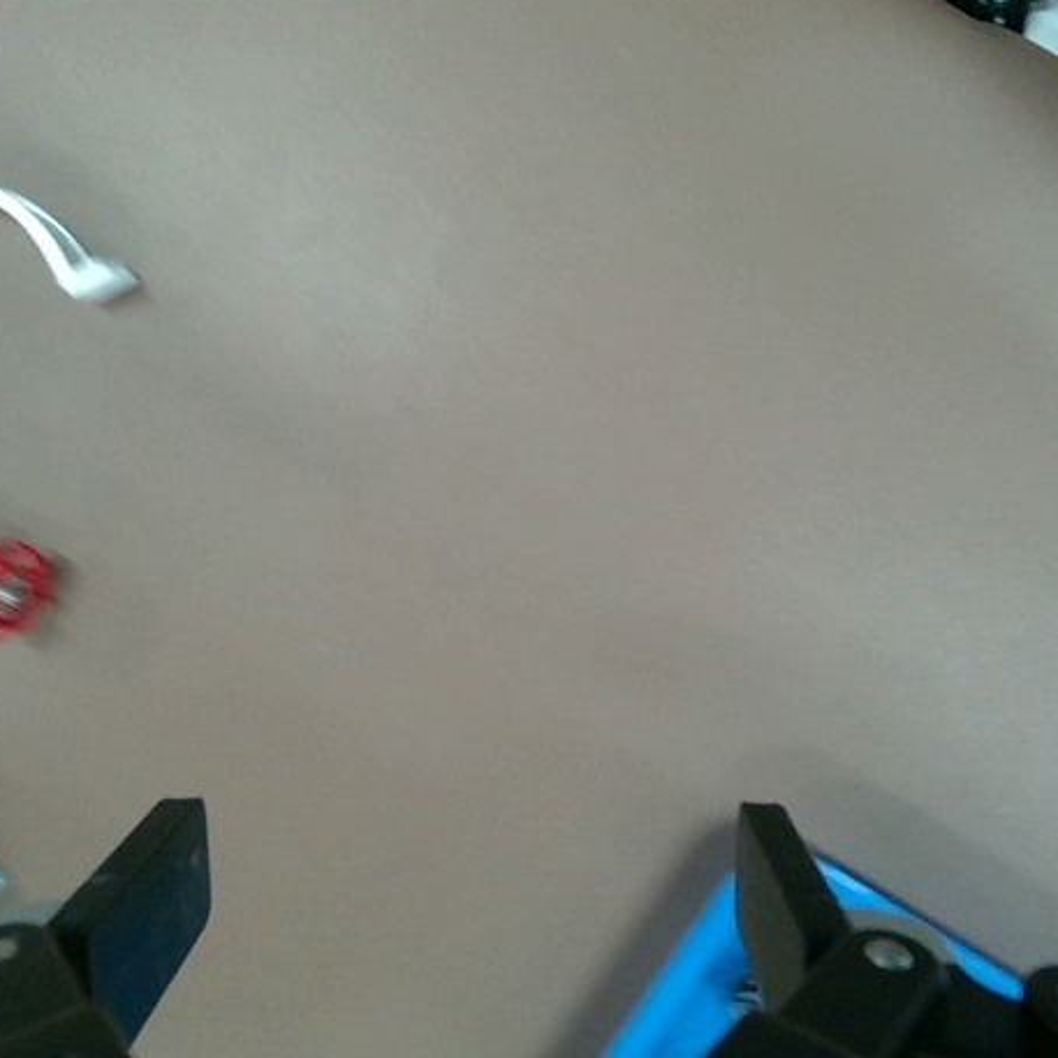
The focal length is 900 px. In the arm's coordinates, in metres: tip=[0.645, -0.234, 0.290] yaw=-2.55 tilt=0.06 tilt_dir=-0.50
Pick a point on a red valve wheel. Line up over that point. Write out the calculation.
Red valve wheel: pixel (3, 589)
Spot straight below the gripper: (525, 612)
Offset right in the image ≈ -0.256 m
Offset up in the image ≈ 0.018 m
Image right, in the arm's axes = (cos(yaw), sin(yaw)) = (cos(-2.55), sin(-2.55)) = (-0.830, -0.558)
Image up, in the arm's axes = (-sin(yaw), cos(yaw)) = (0.558, -0.830)
Move = offset right * image right + offset up * image up = -0.256 * (-0.830, -0.558) + 0.018 * (0.558, -0.830) = (0.223, 0.128) m
Target = tip + move = (0.645, -0.234) + (0.223, 0.128) = (0.868, -0.106) m
Length of the move = sqrt(0.223^2 + 0.128^2) = 0.257 m
Lined up already (within 0.02 m)? 0.257 >= 0.02, so no
